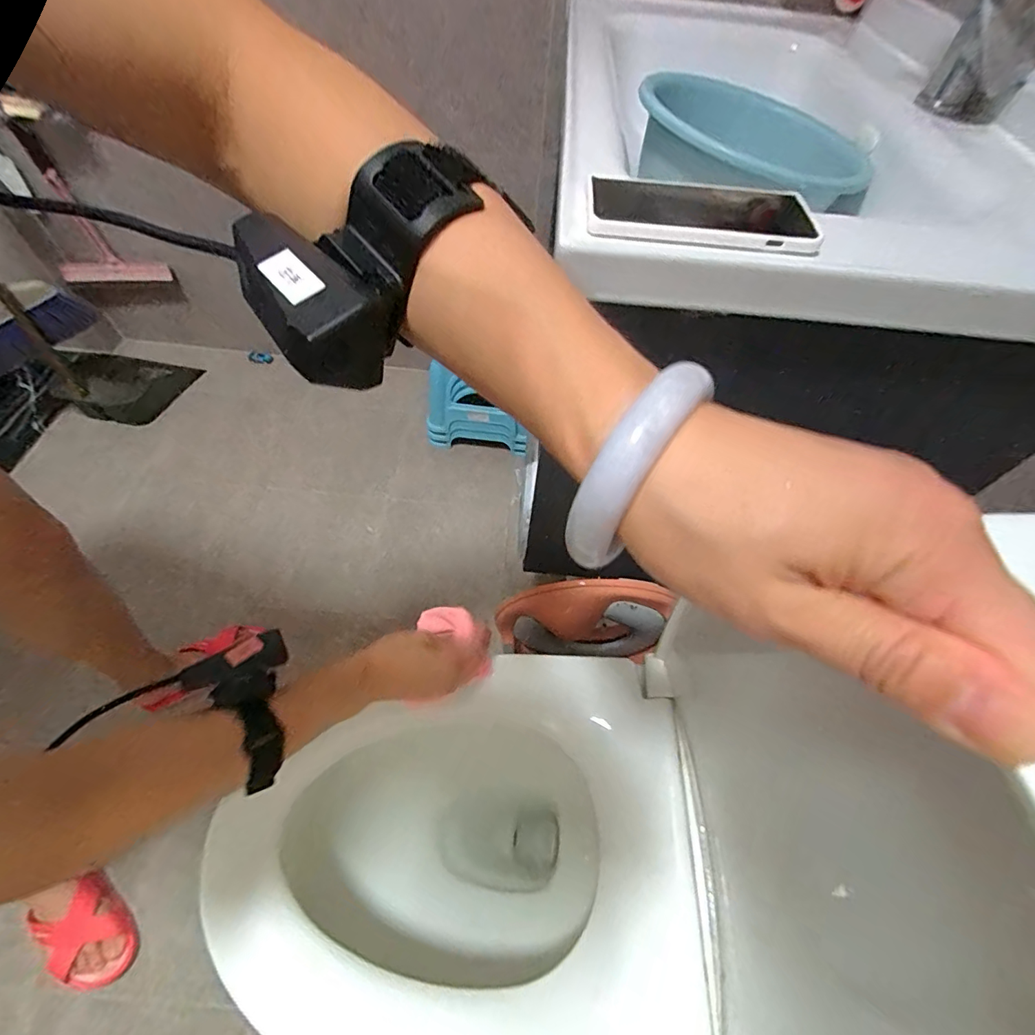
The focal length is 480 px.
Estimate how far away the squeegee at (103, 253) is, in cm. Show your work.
Edge pixels: (44, 172), (174, 283)
True size ≈ 39.0 cm
Apparent size = √((174 − 44)² + (283 − 172)²) = 171 px
Distance = focal length × true size ÷ apparent size = 480 × 39.0 ÷ 171 = 109.5 cm
